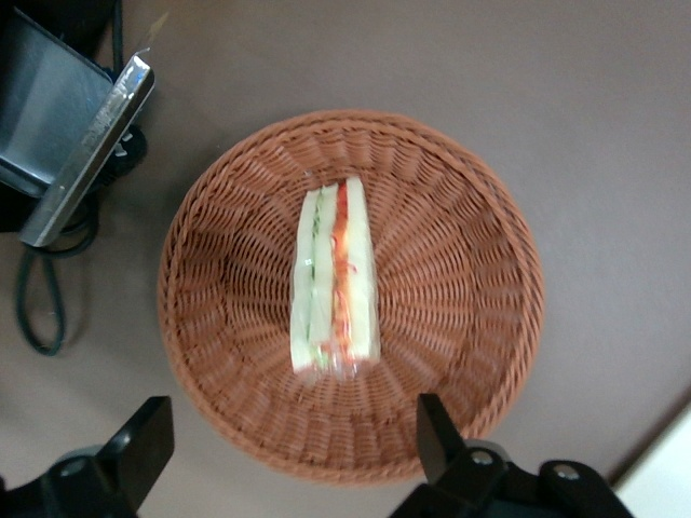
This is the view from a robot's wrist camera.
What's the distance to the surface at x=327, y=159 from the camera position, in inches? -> around 13.3 in
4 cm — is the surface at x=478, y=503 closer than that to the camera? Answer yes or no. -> no
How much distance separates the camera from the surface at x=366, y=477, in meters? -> around 0.334 m
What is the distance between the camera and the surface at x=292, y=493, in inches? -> around 16.0 in
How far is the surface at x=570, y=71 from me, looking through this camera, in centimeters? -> around 33.4 cm
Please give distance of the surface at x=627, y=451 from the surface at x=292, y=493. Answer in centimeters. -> around 31.3 cm
